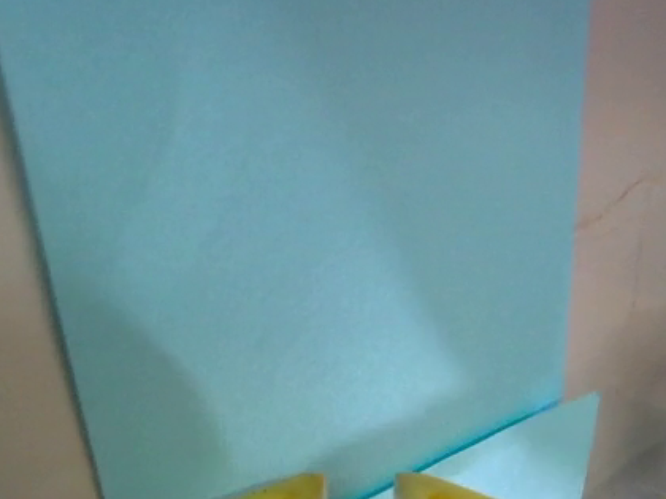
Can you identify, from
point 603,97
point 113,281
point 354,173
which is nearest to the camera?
point 113,281

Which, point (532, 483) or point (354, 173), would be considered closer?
point (354, 173)

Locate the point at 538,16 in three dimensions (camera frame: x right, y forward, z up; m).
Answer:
(0.038, 0.114, 0.043)

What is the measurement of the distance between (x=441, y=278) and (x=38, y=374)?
0.220ft

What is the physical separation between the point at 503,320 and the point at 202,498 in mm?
69

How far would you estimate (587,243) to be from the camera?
14.1 cm

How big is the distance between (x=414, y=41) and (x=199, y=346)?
0.056 metres

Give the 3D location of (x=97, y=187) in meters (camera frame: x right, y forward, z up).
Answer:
(-0.026, 0.070, 0.007)

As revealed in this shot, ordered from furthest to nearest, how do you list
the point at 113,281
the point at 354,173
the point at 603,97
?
the point at 603,97
the point at 354,173
the point at 113,281

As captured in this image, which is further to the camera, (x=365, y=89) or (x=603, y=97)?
(x=603, y=97)

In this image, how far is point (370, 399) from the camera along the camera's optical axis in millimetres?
105

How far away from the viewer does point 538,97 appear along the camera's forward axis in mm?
119

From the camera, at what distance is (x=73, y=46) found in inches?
2.61

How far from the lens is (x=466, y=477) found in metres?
0.127

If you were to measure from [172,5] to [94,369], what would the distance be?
0.043 meters

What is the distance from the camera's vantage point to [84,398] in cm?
7.3

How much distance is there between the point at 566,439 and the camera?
0.501 feet

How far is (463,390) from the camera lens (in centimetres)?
12.2

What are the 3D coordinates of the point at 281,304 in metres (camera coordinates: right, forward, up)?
(-0.007, 0.089, -0.008)

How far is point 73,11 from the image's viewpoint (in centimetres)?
6.6
